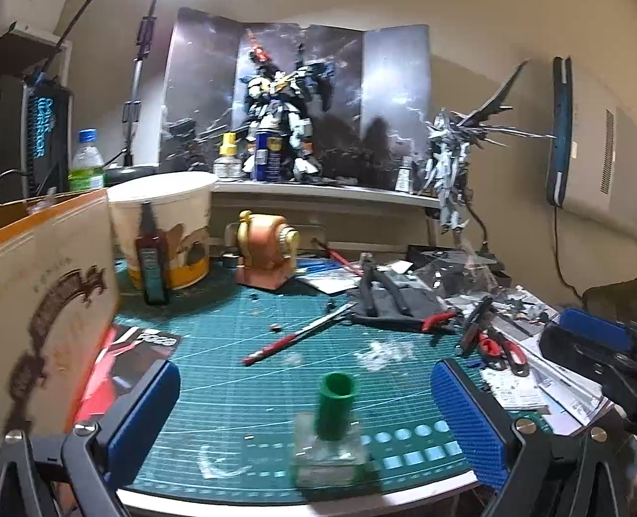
1. Could you tell me how far apart the spot at (348, 458) and the spot at (172, 500) really are?
A. 113 millimetres B. 65 millimetres
A. 113 millimetres
2. Let me know the depth of the spot at (401, 102).
A. 261 millimetres B. 384 millimetres C. 566 millimetres D. 177 millimetres
C. 566 millimetres
3. Distance of the spot at (323, 249) from the lens?
A. 375 millimetres B. 881 millimetres C. 575 millimetres D. 245 millimetres
C. 575 millimetres
4. Quick one: depth of the spot at (362, 425)?
A. 377 millimetres B. 114 millimetres C. 207 millimetres D. 687 millimetres
C. 207 millimetres
5. Say the depth of the spot at (348, 458).
A. 141 millimetres B. 100 millimetres C. 72 millimetres
A. 141 millimetres
